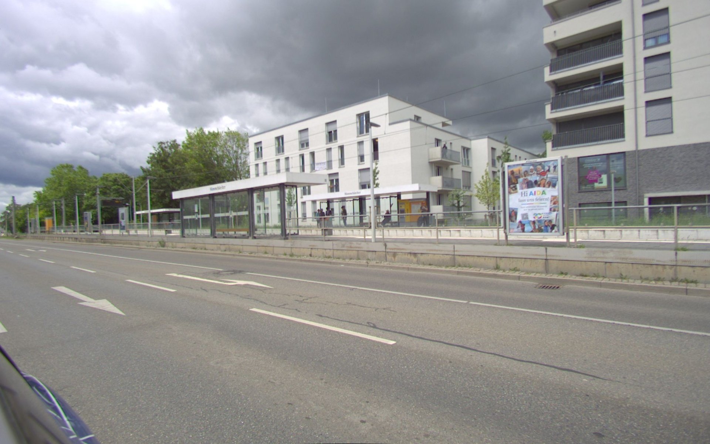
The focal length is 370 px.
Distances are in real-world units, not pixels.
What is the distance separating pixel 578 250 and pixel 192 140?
219 ft

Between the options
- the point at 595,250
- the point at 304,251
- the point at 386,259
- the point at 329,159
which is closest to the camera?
the point at 595,250

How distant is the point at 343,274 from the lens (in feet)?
32.4

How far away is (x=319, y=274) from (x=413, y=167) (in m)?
28.8

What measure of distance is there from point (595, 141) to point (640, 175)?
361cm

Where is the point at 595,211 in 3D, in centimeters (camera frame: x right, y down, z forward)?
(562, -21, 841)

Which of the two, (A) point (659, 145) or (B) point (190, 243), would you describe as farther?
(A) point (659, 145)

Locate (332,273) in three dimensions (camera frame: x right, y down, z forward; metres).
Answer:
(-0.48, 1.42, 10.16)

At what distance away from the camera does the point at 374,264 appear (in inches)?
461

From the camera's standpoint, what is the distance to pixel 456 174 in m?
44.6

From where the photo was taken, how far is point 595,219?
844 centimetres

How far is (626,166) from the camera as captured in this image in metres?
25.7

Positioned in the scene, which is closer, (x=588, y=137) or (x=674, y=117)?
(x=674, y=117)

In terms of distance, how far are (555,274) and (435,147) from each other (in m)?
31.9

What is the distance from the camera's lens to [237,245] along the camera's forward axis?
1786 centimetres

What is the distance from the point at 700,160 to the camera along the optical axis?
2312 cm

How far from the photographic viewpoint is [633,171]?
25278 mm

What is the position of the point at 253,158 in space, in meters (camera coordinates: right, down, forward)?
(-14.12, -8.87, 54.38)

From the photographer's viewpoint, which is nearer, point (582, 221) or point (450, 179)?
point (582, 221)

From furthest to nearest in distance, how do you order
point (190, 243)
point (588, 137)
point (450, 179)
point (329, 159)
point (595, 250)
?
1. point (329, 159)
2. point (450, 179)
3. point (588, 137)
4. point (190, 243)
5. point (595, 250)

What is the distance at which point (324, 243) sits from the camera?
1397 centimetres

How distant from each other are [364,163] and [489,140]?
17874 mm

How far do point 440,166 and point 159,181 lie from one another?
40248 millimetres
